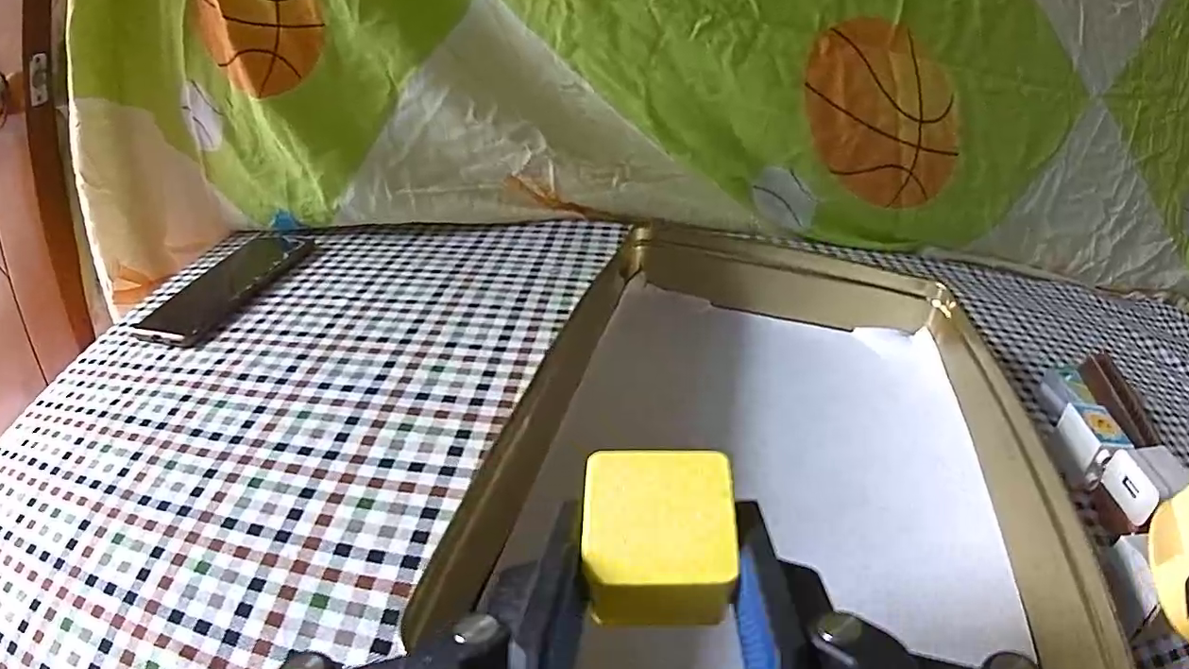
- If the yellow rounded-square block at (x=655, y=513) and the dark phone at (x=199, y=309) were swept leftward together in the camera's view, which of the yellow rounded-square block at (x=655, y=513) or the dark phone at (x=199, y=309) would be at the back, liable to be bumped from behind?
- the yellow rounded-square block
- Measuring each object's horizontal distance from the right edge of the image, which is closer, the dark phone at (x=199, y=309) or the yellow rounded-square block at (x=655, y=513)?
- the yellow rounded-square block
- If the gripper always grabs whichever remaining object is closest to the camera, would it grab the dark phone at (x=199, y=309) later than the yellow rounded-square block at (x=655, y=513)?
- yes
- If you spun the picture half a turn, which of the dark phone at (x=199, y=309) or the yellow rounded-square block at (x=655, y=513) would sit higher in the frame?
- the yellow rounded-square block
